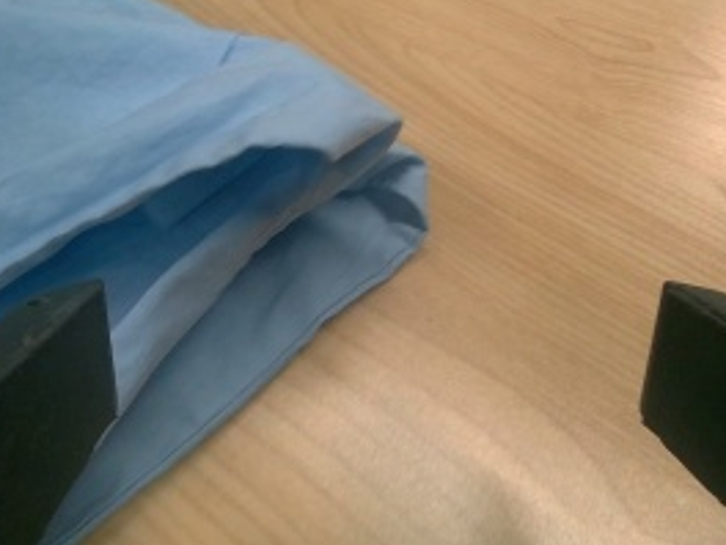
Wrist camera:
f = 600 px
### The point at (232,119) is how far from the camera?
Roughly 13.1 centimetres.

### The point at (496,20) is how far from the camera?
Roughly 23.8 centimetres.

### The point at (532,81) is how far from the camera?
Roughly 21.9 centimetres.

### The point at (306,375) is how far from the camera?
Roughly 15.8 centimetres.

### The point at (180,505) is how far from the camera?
Roughly 14.0 centimetres.

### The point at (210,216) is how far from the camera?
Roughly 15.9 centimetres.

